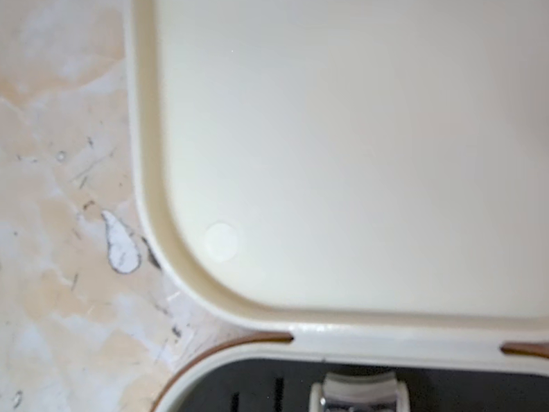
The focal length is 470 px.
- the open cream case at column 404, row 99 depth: 7.9 cm
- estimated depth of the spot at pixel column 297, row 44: 8.0 cm
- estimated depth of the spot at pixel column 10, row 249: 14.0 cm
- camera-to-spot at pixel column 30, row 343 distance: 13.4 cm
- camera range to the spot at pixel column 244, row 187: 8.8 cm
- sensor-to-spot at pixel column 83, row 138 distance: 13.9 cm
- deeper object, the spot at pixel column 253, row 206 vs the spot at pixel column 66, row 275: The spot at pixel column 66, row 275
